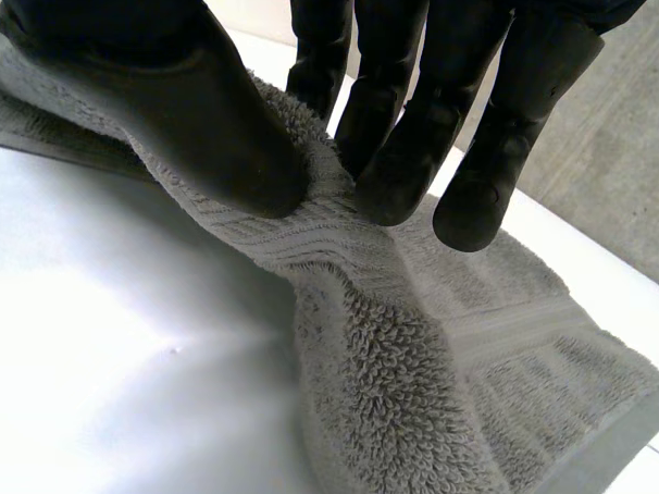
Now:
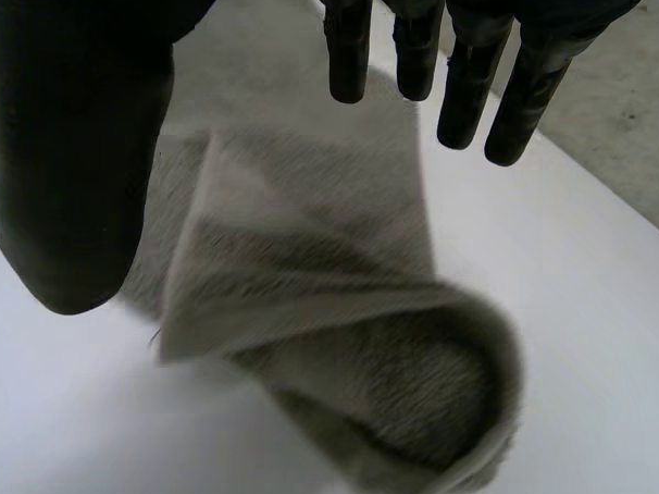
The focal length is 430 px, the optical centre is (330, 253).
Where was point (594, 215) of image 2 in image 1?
out of view
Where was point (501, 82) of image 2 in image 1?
[574, 209]
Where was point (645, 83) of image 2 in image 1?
out of view
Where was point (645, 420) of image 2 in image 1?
out of view
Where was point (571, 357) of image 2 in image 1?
out of view
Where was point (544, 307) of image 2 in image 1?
out of view
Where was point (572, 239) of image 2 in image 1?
out of view
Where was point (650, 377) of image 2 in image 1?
out of view
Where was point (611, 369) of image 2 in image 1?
out of view
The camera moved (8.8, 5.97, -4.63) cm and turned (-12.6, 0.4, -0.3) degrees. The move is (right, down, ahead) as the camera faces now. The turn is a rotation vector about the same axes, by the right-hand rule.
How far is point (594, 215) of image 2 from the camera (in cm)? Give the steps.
In image 1: out of view, so can't triangulate
Depth ~ 47.3 cm
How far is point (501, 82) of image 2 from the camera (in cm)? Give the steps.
In image 1: (574, 209)
Lens distortion: small
Corrected for the turn = (574, 209) rotated by (12.6, -0.4, 0.3) degrees = (582, 111)
Parallax in x = 582 - 501 = 81 px
Pixels from centre = 582 - 330 = 252 px
Depth = (focal length * move right - pixels from centre * move ahead) / parallax = (430 * 8.8 - 252 * (-4.63)) / 81 = (3784 - (-1166.76)) / 81 = 4950.76 / 81 = 61.1 cm
